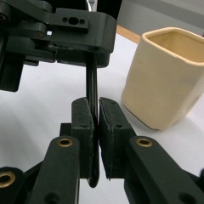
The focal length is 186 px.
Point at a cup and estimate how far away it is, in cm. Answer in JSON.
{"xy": [173, 76], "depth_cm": 19.4}
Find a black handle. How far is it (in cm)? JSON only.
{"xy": [92, 85], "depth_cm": 10.8}
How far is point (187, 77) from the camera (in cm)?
18.6
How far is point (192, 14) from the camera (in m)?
1.207
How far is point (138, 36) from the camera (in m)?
0.518
